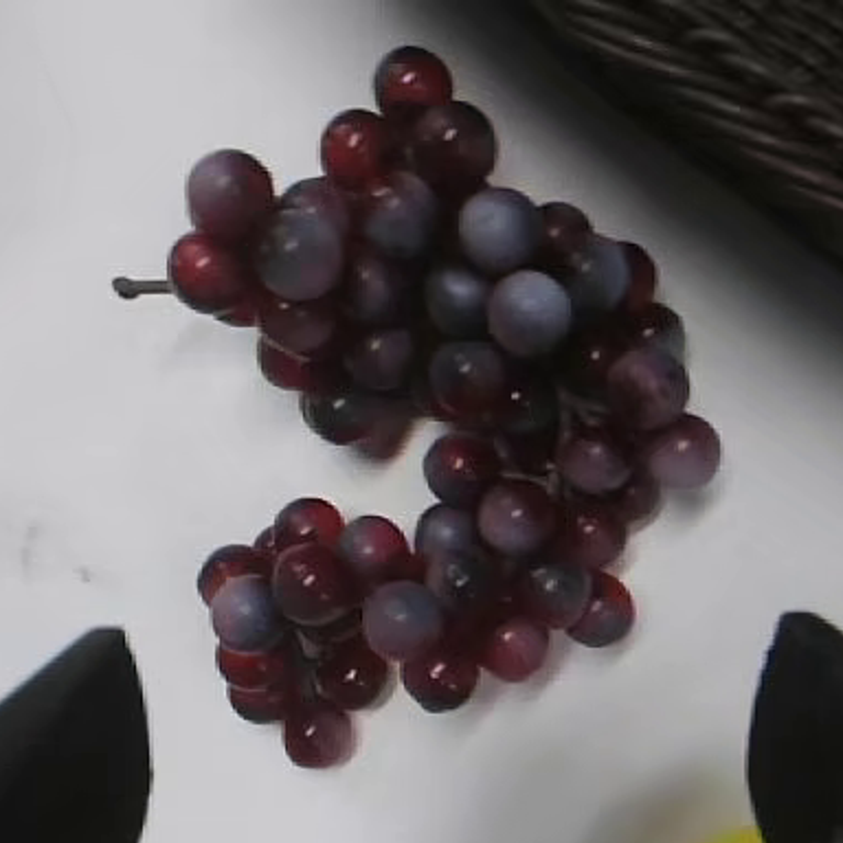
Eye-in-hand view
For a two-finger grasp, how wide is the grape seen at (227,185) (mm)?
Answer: 19 millimetres.
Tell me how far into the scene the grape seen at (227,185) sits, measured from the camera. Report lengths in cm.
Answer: 22.6 centimetres.
